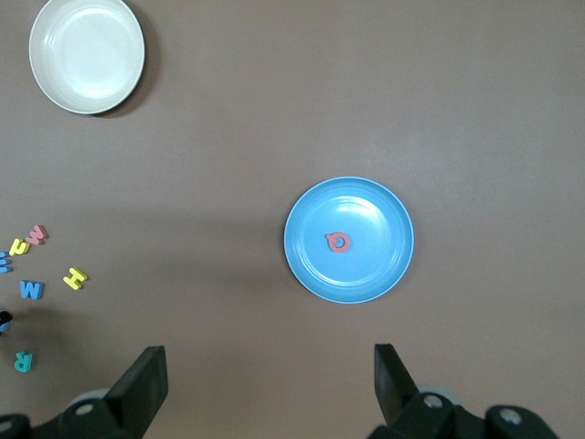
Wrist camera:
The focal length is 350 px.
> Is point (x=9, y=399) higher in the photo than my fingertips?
No.
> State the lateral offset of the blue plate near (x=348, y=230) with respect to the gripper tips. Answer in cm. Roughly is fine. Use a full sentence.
Measured sideways from the fingers, the position of the blue plate near (x=348, y=230) is 10 cm to the right.
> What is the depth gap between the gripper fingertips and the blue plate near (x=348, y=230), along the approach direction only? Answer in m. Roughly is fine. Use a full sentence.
Only counting the approach direction, the blue plate near (x=348, y=230) is forward of the fingertip plane by 0.40 m.
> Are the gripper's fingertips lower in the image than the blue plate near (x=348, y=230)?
Yes.
